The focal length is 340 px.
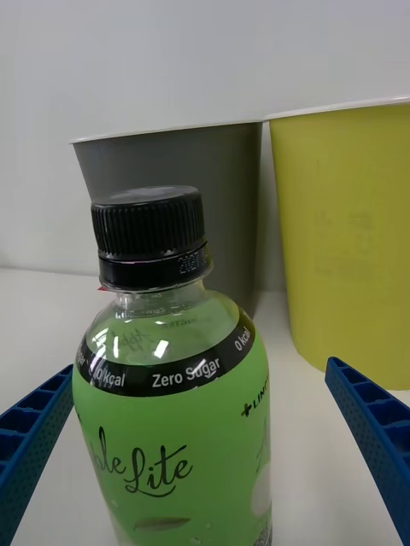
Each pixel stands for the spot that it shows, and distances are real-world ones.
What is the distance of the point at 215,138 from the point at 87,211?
1.170ft

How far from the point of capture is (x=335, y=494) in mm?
212

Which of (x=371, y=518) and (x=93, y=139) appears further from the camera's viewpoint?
(x=93, y=139)

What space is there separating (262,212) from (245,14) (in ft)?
0.737

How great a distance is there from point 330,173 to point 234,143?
9.6cm

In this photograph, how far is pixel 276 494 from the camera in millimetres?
216

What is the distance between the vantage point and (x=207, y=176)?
0.944ft

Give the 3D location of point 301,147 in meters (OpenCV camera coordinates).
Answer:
(0.071, -0.092, 0.239)

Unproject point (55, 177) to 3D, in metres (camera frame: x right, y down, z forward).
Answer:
(-0.245, -0.164, 0.558)

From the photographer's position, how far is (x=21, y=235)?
650mm

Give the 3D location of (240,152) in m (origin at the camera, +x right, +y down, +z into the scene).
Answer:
(0.035, -0.110, 0.300)

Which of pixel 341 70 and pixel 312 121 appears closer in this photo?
pixel 312 121

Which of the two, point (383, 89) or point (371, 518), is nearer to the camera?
point (371, 518)

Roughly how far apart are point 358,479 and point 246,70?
420 mm

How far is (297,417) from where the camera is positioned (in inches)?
10.73

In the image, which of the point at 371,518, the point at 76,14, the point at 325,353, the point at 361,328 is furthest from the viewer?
the point at 76,14

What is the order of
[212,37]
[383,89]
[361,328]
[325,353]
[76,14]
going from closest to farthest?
1. [361,328]
2. [325,353]
3. [383,89]
4. [212,37]
5. [76,14]

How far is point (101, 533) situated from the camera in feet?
0.668

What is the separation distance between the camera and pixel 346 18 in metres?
0.341

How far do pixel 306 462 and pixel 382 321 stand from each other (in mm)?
121

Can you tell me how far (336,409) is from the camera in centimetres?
27.6

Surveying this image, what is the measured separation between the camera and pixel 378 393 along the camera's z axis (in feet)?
0.389

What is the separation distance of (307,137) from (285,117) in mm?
25
